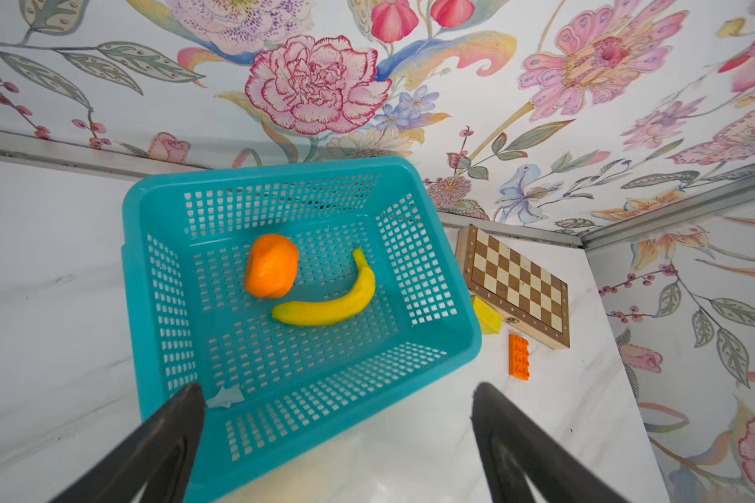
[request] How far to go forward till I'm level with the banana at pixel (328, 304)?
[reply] Estimated 0.239 meters.
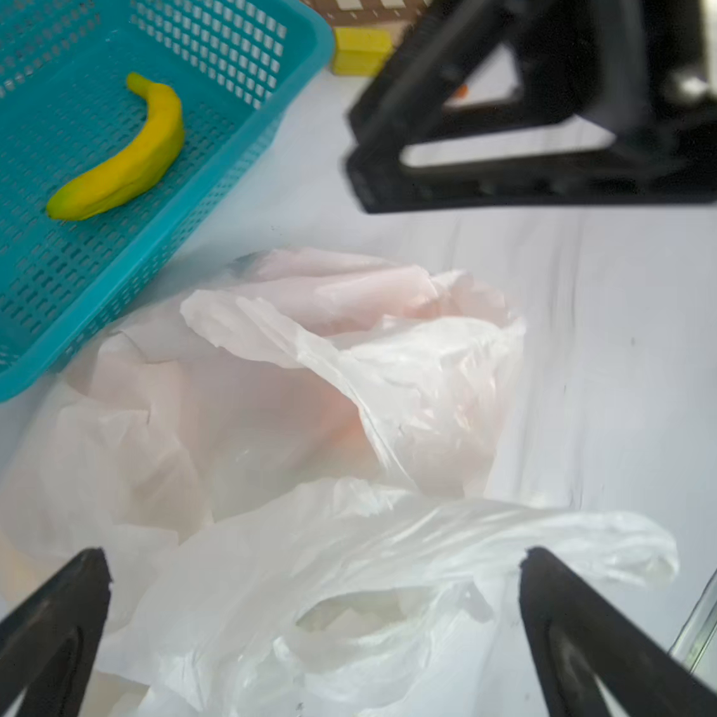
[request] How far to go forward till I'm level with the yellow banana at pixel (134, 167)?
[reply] Estimated 0.309 meters.
